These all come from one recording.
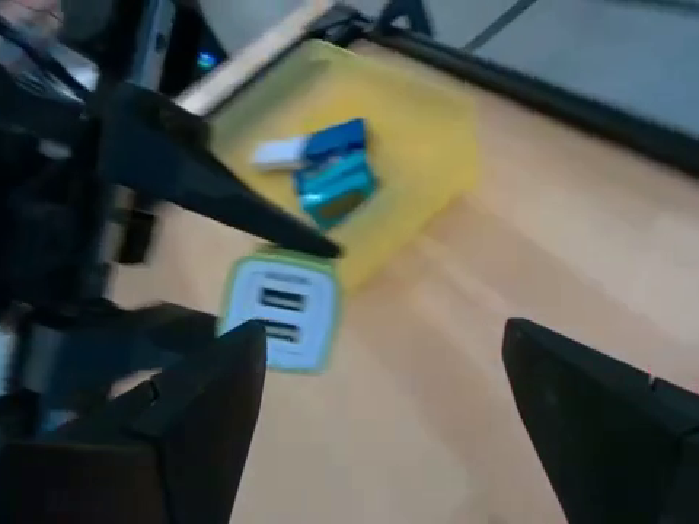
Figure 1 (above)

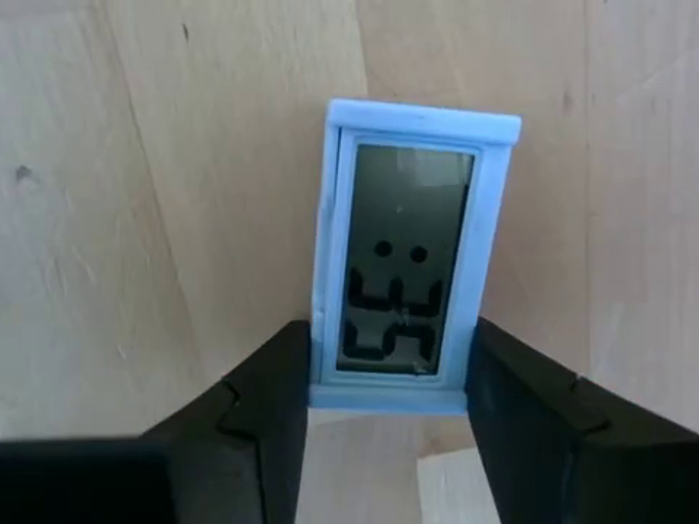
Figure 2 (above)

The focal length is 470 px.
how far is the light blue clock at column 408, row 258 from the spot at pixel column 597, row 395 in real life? 0.040 meters
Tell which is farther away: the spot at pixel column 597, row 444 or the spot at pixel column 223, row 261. The spot at pixel column 223, row 261
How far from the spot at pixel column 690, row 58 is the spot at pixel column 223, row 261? 0.106 meters
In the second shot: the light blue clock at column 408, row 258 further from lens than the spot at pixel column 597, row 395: Yep
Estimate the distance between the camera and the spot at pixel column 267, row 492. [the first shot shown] 0.318 meters
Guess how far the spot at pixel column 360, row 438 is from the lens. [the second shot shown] 0.117 meters
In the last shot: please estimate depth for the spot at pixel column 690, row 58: 0.098 meters
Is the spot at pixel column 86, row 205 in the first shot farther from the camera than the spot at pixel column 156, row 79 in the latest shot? Yep
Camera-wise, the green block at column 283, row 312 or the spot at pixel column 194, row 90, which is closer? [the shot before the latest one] The green block at column 283, row 312
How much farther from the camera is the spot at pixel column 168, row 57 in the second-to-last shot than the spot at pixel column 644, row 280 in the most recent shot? 0.074 meters
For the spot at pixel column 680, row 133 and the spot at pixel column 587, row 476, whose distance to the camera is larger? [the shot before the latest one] The spot at pixel column 680, row 133
